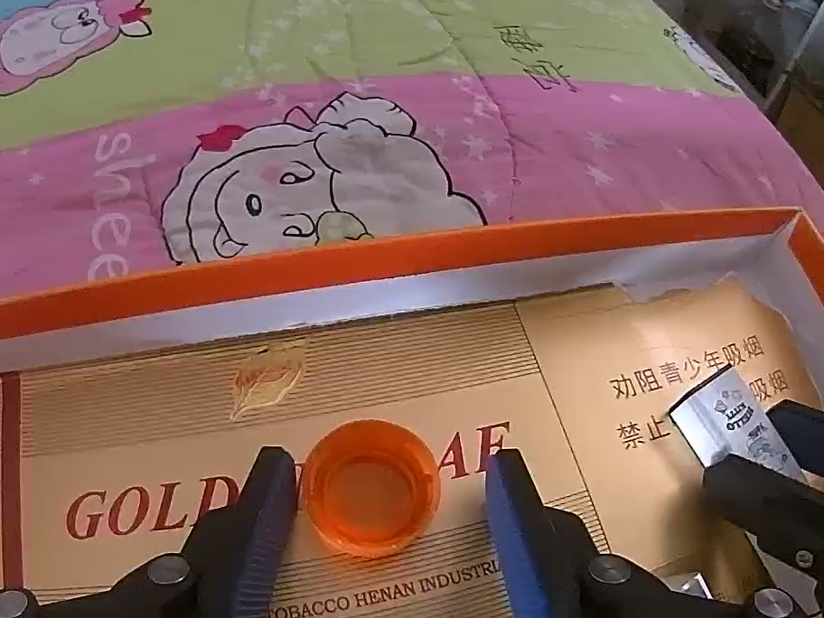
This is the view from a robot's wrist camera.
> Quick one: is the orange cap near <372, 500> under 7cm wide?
yep
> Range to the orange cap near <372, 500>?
12.4cm
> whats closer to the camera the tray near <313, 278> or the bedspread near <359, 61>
the tray
